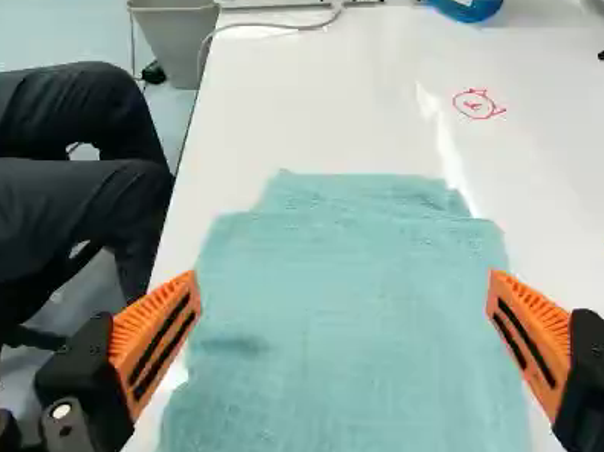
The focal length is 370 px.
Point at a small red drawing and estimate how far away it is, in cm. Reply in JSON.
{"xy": [479, 104], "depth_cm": 36.2}
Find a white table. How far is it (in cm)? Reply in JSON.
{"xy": [552, 194], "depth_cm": 28.9}
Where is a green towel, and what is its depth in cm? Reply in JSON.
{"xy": [340, 397], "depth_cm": 18.7}
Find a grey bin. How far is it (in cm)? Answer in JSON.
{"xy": [172, 32], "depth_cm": 141.2}
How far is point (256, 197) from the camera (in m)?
0.29
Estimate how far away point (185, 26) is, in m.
1.39
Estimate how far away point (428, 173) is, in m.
0.30
